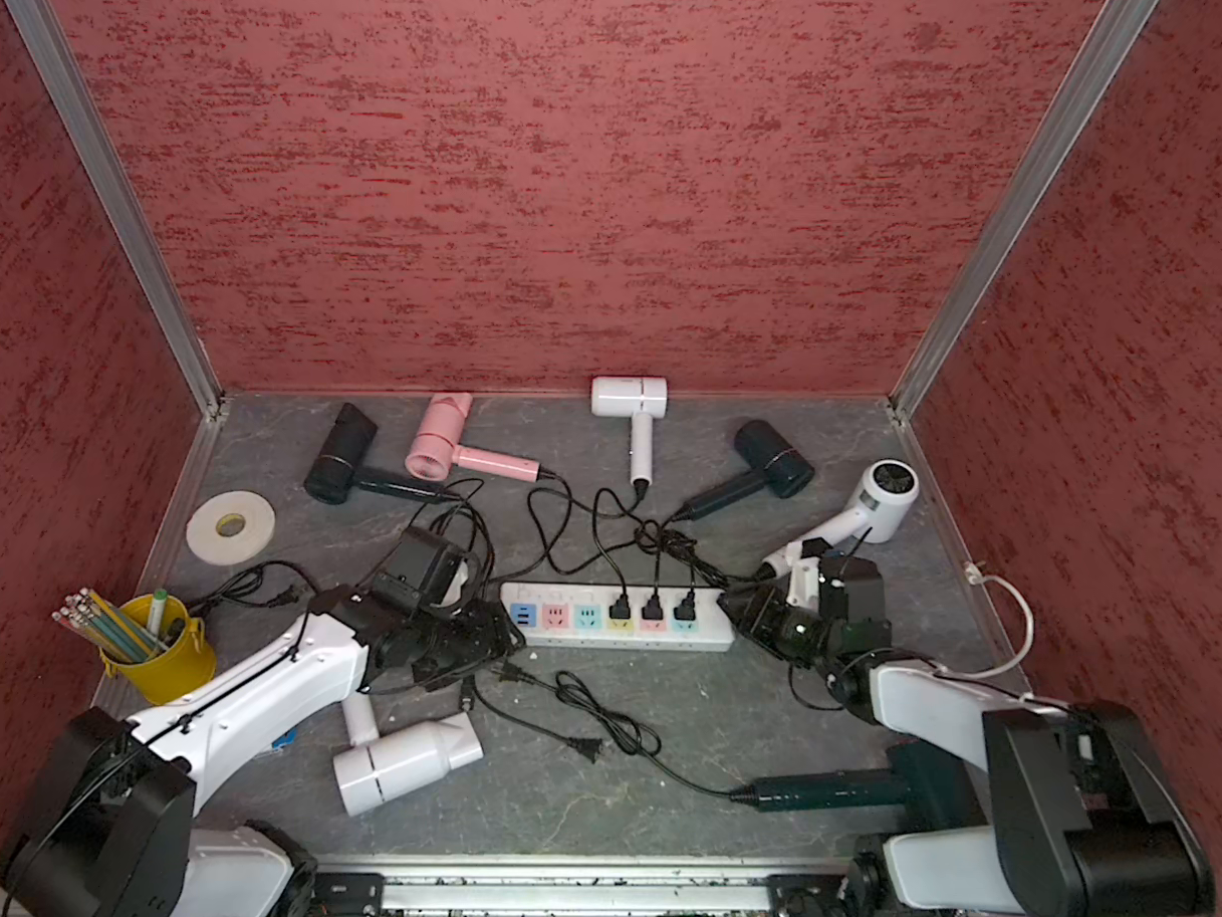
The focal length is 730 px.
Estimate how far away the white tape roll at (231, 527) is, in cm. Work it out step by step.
Opposite edges: (189, 527), (273, 527)
Real size ≈ 12.2 cm
Apparent size = 273 - 189 = 84 px
Depth = focal length × real size / apparent size = 730 × 12.2 / 84 = 106.0 cm
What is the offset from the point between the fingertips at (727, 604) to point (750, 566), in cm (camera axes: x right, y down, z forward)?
5.6, -3.6, 8.5
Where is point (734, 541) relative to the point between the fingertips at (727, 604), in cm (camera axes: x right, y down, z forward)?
4.2, -6.8, 11.5
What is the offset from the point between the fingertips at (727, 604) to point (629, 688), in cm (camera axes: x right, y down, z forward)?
-13.0, 10.2, -2.3
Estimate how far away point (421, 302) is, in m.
1.110
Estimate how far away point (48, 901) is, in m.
0.423
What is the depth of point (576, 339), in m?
1.165
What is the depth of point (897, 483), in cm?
99.1
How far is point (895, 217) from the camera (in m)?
1.005
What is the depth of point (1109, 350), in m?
0.841
